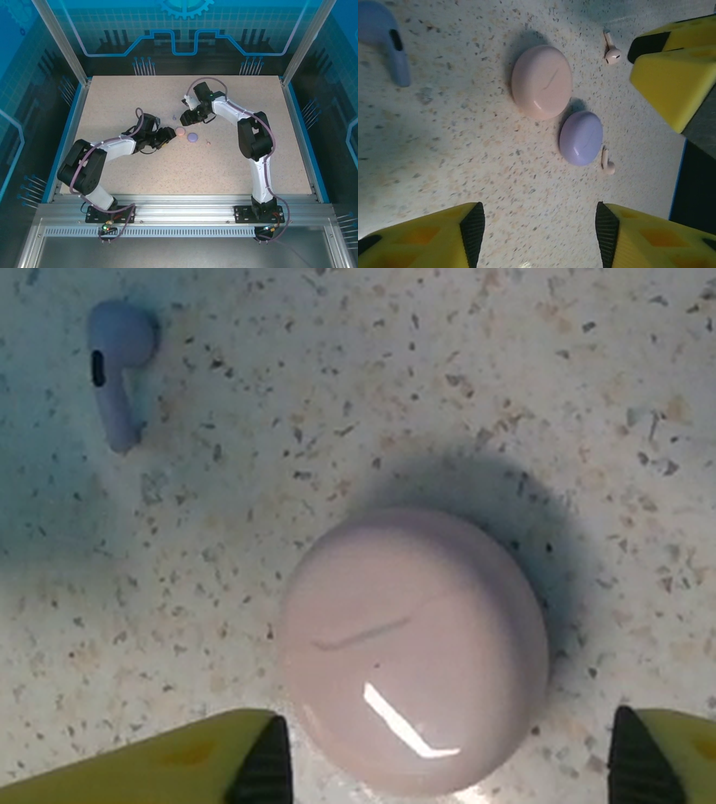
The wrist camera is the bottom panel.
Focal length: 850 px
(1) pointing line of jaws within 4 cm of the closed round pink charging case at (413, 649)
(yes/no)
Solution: yes
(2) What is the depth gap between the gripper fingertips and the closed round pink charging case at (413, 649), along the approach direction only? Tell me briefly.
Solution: Still 3.9 cm.
